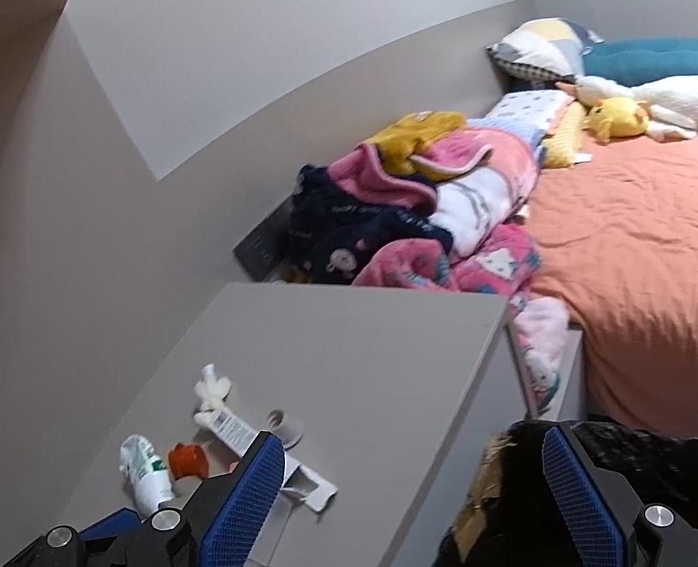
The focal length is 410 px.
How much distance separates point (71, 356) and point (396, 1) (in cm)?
117.3

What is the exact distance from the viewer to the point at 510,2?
1.66 meters

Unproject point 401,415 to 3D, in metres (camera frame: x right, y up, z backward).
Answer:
(0.041, -0.107, -0.319)

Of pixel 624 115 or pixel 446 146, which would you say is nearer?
pixel 446 146

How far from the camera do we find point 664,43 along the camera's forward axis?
1173 mm

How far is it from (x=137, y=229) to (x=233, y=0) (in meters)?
0.48

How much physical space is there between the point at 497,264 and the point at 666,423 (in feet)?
1.64

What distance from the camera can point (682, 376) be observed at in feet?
1.81

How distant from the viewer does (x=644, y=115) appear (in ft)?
3.23

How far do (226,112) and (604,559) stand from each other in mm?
766

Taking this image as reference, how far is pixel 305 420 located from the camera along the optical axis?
1.199ft

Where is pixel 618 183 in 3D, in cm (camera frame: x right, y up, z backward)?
(68.3, 28.4, -87.4)

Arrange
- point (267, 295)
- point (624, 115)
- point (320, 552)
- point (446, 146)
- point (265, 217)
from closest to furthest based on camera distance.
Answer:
point (320, 552) < point (267, 295) < point (265, 217) < point (446, 146) < point (624, 115)

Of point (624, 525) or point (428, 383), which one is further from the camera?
point (428, 383)

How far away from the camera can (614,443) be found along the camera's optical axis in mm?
295

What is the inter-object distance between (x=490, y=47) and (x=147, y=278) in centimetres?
157.2

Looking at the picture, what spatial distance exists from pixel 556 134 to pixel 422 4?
23.96 inches

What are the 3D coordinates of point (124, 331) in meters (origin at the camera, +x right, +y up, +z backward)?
(-0.350, -0.063, -0.562)

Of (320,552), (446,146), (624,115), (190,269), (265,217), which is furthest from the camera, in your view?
(624,115)

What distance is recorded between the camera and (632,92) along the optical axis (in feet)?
3.44

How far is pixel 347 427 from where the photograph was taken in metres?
0.34

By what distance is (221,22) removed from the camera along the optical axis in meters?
0.63

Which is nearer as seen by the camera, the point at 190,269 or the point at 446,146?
the point at 190,269
